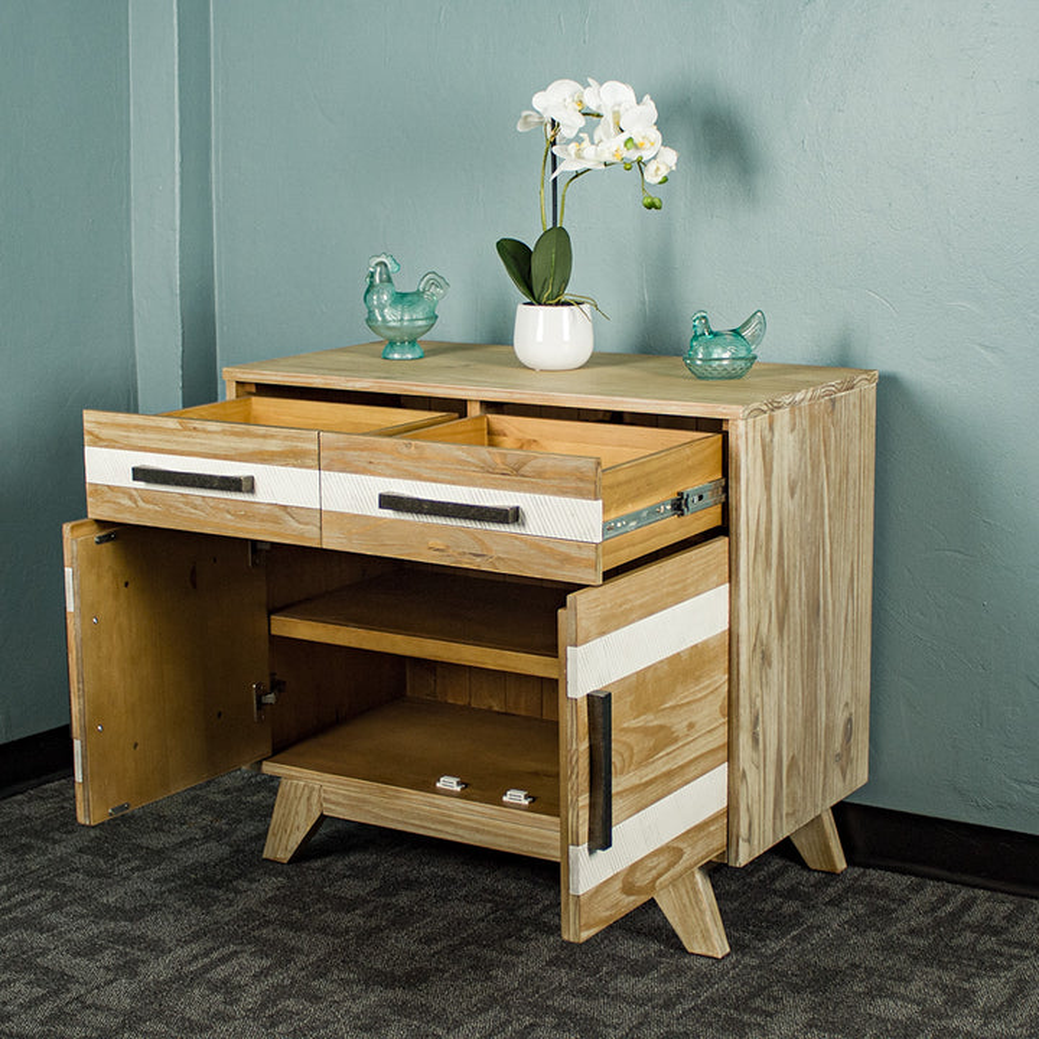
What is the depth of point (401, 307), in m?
2.279
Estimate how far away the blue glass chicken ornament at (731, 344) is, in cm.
202.9
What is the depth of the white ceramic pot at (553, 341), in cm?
216.4
